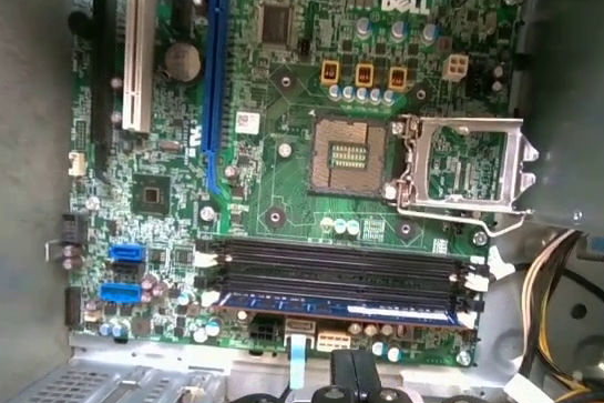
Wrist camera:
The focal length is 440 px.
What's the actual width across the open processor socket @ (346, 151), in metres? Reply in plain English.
The open processor socket @ (346, 151) is roughly 0.040 metres across.
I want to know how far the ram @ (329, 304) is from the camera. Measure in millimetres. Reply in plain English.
Along the camera's viewing axis, the ram @ (329, 304) is 244 millimetres out.
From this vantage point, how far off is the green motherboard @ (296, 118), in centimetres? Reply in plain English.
From the viewpoint of this photo, the green motherboard @ (296, 118) is 24.5 centimetres away.
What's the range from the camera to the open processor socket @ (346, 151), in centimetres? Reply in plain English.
Measured from the camera, the open processor socket @ (346, 151) is 24.6 centimetres away.
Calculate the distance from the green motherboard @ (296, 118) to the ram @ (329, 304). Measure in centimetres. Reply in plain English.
The direct distance between the green motherboard @ (296, 118) and the ram @ (329, 304) works out to 10.5 centimetres.
